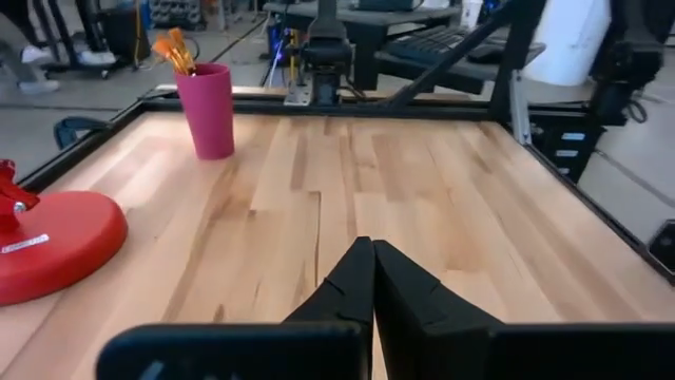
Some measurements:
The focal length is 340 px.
(1) distance camera the point at <321, 49>
I need it in inches.
Solution: About 24.4 inches.
(2) In this photo, does the point at <321, 93> lie less than 10 inches from the point the shot was taken from?
Solution: No
(3) Work out how far the point at <116, 41> is from the camera's viewpoint. I need it in inches.
Solution: The camera is 143.7 inches from the point at <116, 41>.
(4) What's the camera depth reading for the point at <454, 286>? I need it in inches.
Solution: Maybe 13.1 inches.
(5) What's the depth of the point at <70, 74> in this frame? I need it in inches.
Solution: It's 138.3 inches away.
(6) The point at <80, 72> or the point at <322, 268>: which one is farther away from the camera?
Solution: Looks like the point at <80, 72>.
